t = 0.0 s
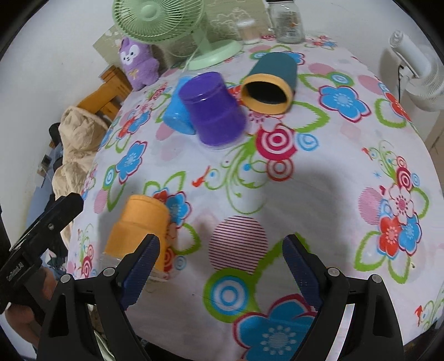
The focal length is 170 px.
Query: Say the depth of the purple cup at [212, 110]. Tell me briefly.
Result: Around 0.164 metres.
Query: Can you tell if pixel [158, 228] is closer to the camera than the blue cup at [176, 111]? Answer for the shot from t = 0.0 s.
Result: Yes.
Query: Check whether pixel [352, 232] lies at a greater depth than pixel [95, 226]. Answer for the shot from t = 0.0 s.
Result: No.
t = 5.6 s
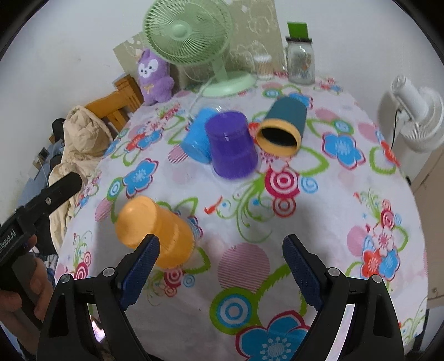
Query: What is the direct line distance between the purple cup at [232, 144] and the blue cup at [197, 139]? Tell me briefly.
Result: ~0.068 metres
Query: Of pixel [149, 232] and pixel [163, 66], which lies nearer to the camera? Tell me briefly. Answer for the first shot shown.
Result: Pixel [149, 232] is nearer the lens.
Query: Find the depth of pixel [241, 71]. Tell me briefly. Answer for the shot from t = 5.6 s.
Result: Estimated at 0.444 metres.
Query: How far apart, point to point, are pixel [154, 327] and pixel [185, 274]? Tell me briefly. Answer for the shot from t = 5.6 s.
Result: Close to 0.086 metres.
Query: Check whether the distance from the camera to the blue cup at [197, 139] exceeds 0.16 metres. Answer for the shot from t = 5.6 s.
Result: Yes.
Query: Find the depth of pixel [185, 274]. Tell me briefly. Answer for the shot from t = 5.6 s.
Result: Around 0.183 metres.
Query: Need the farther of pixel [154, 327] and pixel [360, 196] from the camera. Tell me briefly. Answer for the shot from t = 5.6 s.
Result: Pixel [360, 196] is farther.
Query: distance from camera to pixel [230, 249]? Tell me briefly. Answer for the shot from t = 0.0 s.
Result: Around 0.156 metres.
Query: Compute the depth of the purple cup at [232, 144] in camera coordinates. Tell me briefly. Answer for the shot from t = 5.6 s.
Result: Estimated at 0.194 metres.
